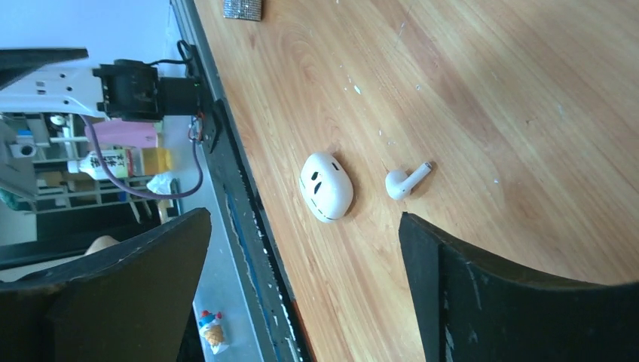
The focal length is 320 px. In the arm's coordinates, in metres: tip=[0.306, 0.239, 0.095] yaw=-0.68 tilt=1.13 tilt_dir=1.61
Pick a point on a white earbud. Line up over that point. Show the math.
White earbud: pixel (400, 182)
Spot straight below the gripper: (409, 199)
Offset right in the picture ≈ -0.005 m
Offset up in the picture ≈ 0.009 m
Picture right, in the arm's axes = (cos(yaw), sin(yaw)) = (cos(-0.68), sin(-0.68)) = (0.778, -0.629)
Picture up, in the arm's axes = (-sin(yaw), cos(yaw)) = (0.629, 0.778)
Move = offset right × picture right + offset up × picture up = -0.005 × (0.778, -0.629) + 0.009 × (0.629, 0.778) = (0.002, 0.010) m
New position = tip + move = (0.306, 0.239) + (0.002, 0.010) = (0.308, 0.249) m
Distance to move = √(0.002² + 0.010²) = 0.010 m
Lined up to begin with (within 0.02 m)? 0.010 < 0.02, so yes
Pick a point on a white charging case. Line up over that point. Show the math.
White charging case: pixel (325, 181)
Spot straight below the gripper: (409, 199)
Offset right in the picture ≈ -0.069 m
Offset up in the picture ≈ 0.004 m
Picture right, in the arm's axes = (cos(yaw), sin(yaw)) = (cos(-0.68), sin(-0.68)) = (0.778, -0.629)
Picture up, in the arm's axes = (-sin(yaw), cos(yaw)) = (0.629, 0.778)
Move = offset right × picture right + offset up × picture up = -0.069 × (0.778, -0.629) + 0.004 × (0.629, 0.778) = (-0.051, 0.047) m
New position = tip + move = (0.306, 0.239) + (-0.051, 0.047) = (0.255, 0.286) m
Distance to move = √((-0.051)² + 0.047²) = 0.069 m
Lined up to begin with (within 0.02 m)? 0.069 ≥ 0.02, so no
